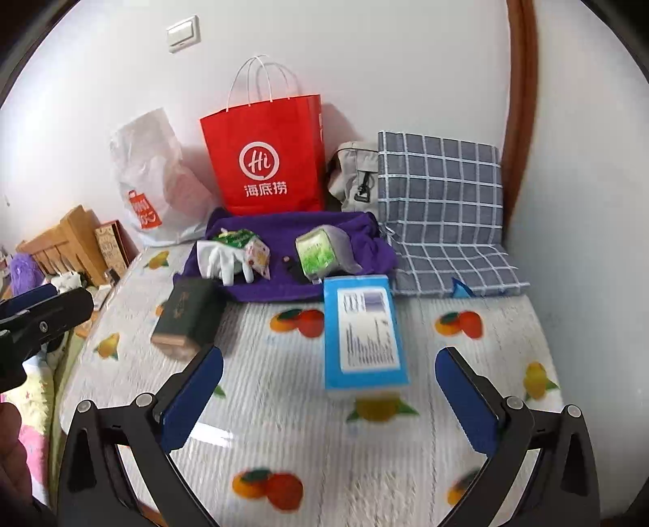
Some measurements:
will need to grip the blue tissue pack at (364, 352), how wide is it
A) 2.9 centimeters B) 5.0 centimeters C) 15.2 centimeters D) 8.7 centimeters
D
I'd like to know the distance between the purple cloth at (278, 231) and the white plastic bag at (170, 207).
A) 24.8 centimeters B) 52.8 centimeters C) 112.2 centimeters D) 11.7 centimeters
A
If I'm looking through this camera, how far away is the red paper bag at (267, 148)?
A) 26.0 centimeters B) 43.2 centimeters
B
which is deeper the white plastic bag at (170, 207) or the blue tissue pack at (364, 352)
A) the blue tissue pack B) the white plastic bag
B
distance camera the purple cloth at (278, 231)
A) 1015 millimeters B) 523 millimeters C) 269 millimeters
B
